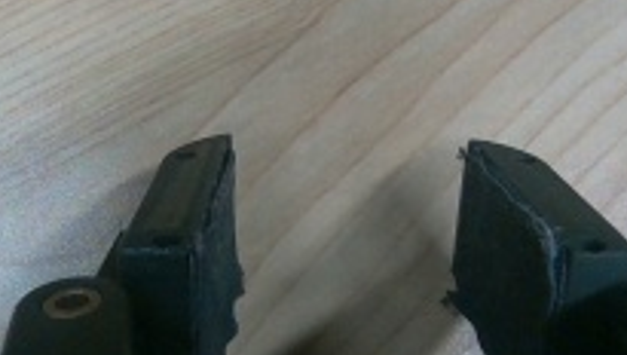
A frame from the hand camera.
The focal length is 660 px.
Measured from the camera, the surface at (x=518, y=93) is 12.1 cm away.
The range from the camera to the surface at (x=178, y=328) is 7.2 cm.
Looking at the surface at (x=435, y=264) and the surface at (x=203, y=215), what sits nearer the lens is the surface at (x=203, y=215).
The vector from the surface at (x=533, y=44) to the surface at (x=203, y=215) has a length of 7.8 cm.
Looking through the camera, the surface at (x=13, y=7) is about 11.8 cm away.
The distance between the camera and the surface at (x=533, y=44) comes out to 12.5 cm.
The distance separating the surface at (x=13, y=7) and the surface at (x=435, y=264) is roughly 8.8 cm.
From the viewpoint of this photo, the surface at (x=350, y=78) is 11.9 cm away.
